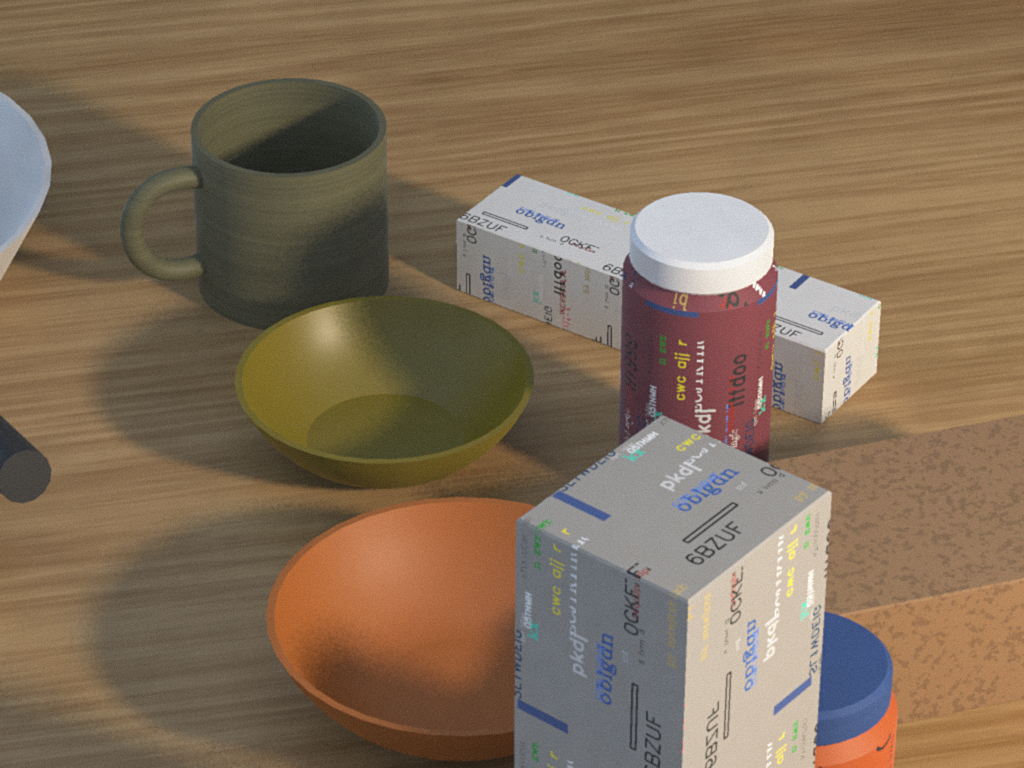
> How far is the bowl at (384, 389) located from the spot at (962, 654)? Use centimeters.
31 cm.
> Looking at this photo, what's the depth of the jar at (699, 320)? Use centimeters.
150 cm.
> Tell me how far into the scene the bowl at (384, 389) sits, measured from the camera. Use centimeters.
163 cm.
